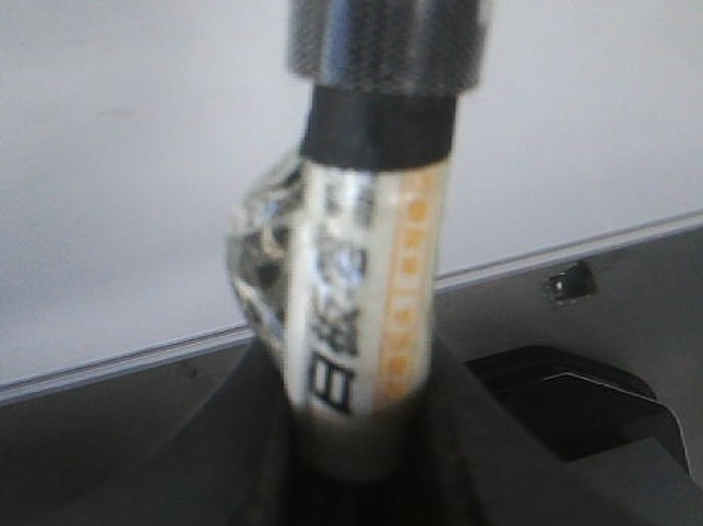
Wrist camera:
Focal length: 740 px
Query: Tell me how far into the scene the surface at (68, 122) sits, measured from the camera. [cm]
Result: 17.6cm.
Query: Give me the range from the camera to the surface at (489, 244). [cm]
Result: 31.5cm.
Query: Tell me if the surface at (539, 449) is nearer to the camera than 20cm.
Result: Yes.
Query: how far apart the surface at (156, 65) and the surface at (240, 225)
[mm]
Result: 87mm.
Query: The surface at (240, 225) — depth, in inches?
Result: 3.9in.
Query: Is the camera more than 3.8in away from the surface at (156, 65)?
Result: Yes.
